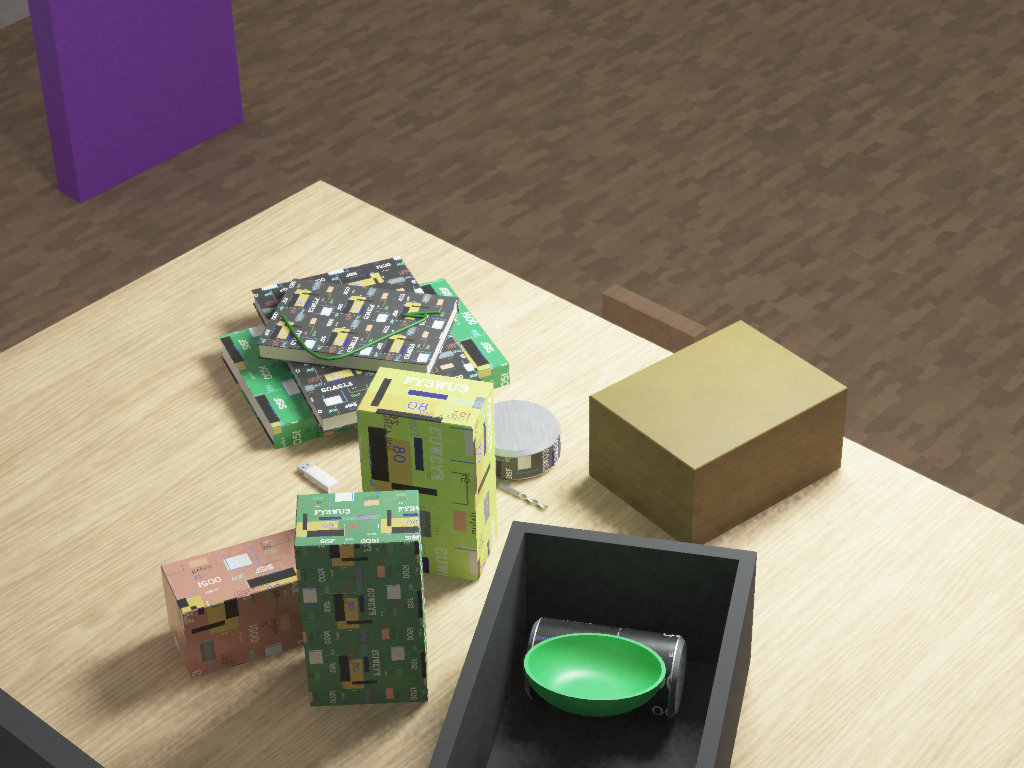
Farther one, the surface at 435,4 or the plug @ 318,477?
Answer:
surface at 435,4
Farther one, the surface at 653,590 or the surface at 363,331?
Answer:
surface at 363,331
Farther one, the surface at 266,574 or the surface at 42,728?
Answer:
surface at 266,574
Farther one, the surface at 278,741 or the surface at 770,344?
Answer:
surface at 770,344
Between the plug @ 318,477 and the box @ 435,460, what's the distance? Use centimetres. Leave out the unit.
Answer:
21
The box @ 435,460 is how far from the camera? Use centimetres. Leave out the unit.
Answer:
186
